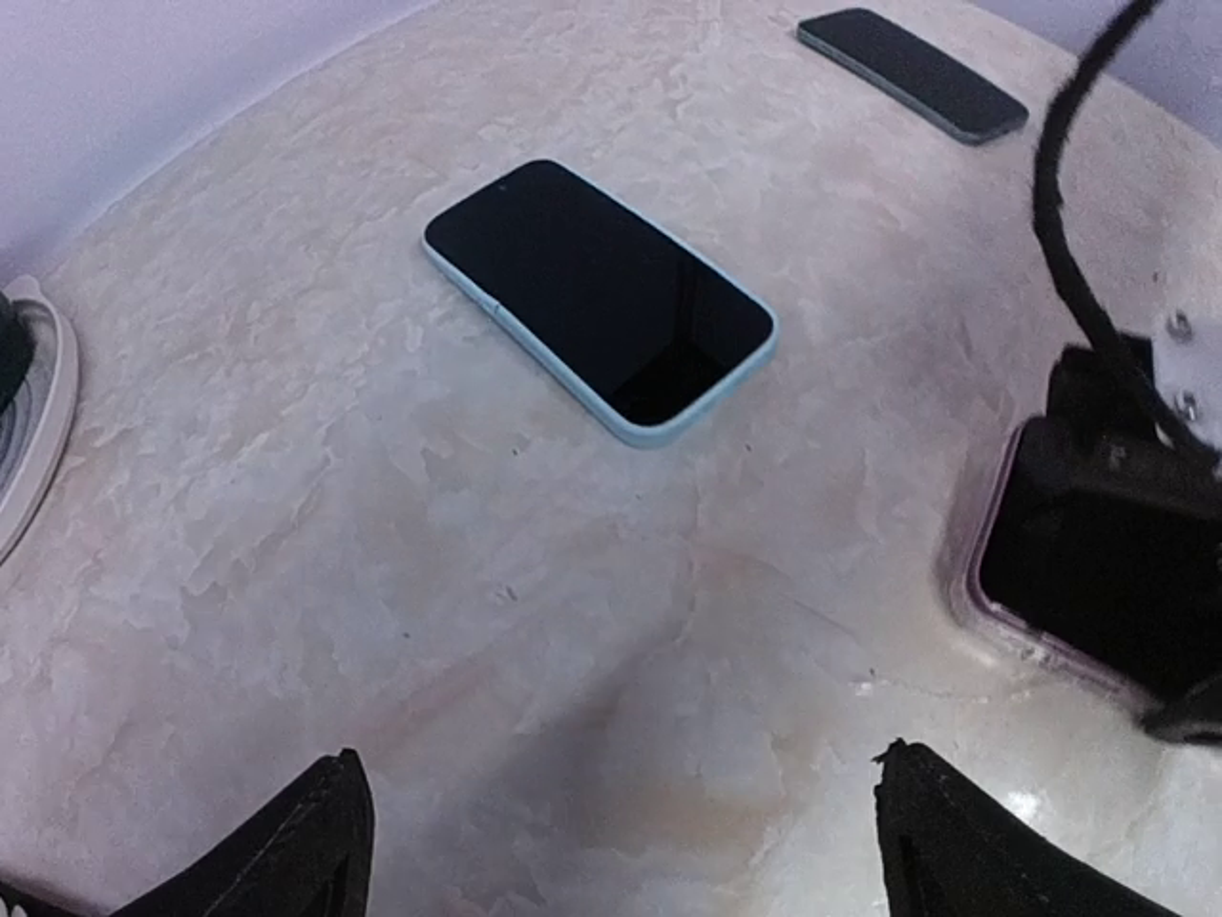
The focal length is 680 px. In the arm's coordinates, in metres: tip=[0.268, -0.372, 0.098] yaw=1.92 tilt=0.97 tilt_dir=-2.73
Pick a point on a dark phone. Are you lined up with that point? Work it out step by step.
Dark phone: at (923, 77)
Spot straight below the gripper: (652, 799)
Offset right in the image ≈ 0.181 m
Offset up in the image ≈ 0.352 m
Image right, in the arm's axes = (cos(yaw), sin(yaw)) = (cos(1.92), sin(1.92)) = (-0.342, 0.940)
Image up, in the arm's axes = (-sin(yaw), cos(yaw)) = (-0.940, -0.342)
Move = offset right × image right + offset up × image up = 0.181 × (-0.342, 0.940) + 0.352 × (-0.940, -0.342) = (-0.393, 0.050) m
New position = tip + move = (0.268, -0.372) + (-0.393, 0.050) = (-0.125, -0.322) m
Distance to move = √((-0.393)² + 0.050²) = 0.396 m
Lined up (within 0.02 m)? 0.396 ≥ 0.02, so no
